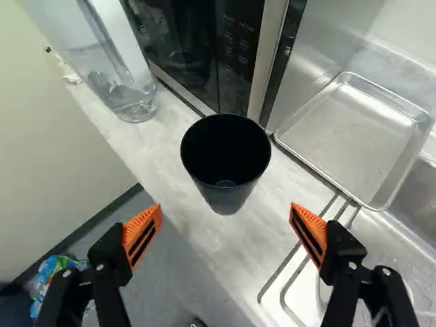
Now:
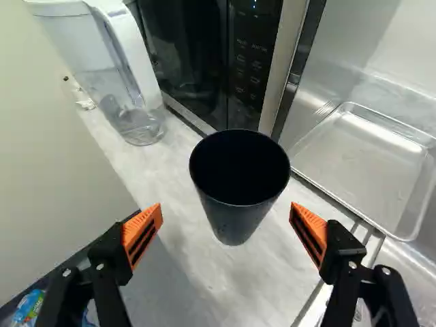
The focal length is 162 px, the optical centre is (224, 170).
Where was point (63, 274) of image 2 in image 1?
on the gripper
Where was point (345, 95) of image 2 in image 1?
[343, 64]
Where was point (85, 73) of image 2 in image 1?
[70, 51]
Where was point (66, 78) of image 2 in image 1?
[49, 49]
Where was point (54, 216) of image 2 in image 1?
[60, 191]
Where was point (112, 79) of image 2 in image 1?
[98, 56]
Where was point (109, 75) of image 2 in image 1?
[94, 52]
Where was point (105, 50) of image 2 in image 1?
[87, 25]
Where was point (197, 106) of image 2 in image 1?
[187, 78]
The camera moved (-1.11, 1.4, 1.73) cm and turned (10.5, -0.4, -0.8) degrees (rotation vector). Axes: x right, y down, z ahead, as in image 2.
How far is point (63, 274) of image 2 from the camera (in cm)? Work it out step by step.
Match in image 1: it moves with the camera, so can't triangulate
Depth ≈ 9.7 cm
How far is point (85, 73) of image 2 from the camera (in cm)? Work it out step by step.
Match in image 1: (70, 51)
Lens distortion: too large to triangulate
Depth ≈ 24.5 cm
